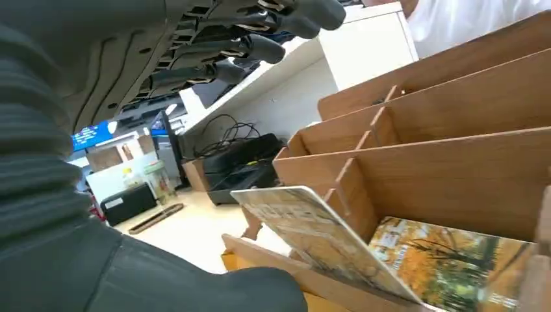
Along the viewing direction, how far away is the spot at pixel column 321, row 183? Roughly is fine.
approx. 0.21 meters

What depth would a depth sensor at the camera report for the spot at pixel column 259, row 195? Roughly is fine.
approx. 0.09 meters

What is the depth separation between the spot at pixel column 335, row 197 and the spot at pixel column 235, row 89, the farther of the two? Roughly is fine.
approx. 0.46 meters

